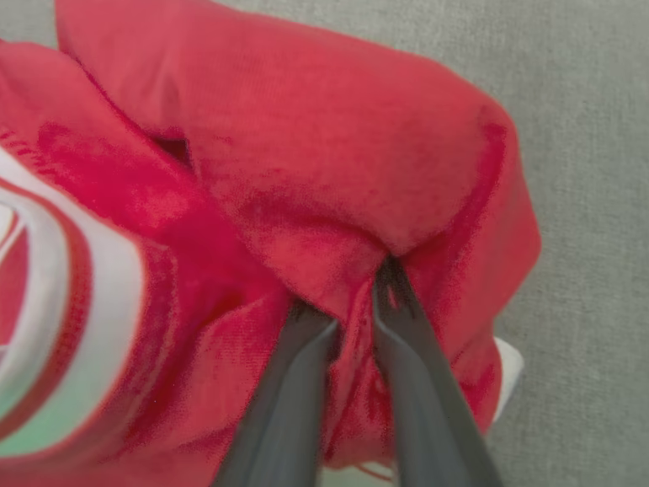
[request] distance from camera to pixel [516, 416]? A rough figure will do.
[reply] Roughly 13 cm
[request] Calculate the distance from pixel [534, 148] to pixel [566, 40]. A rough figure will do.
[reply] Roughly 7 cm
[request] Tell which is farther away: pixel [555, 45] or pixel [575, 474].
[reply] Pixel [555, 45]
[request] What's the straight distance from pixel [555, 45] over to pixel [516, 416]? A rough figure will do.
[reply] Roughly 17 cm
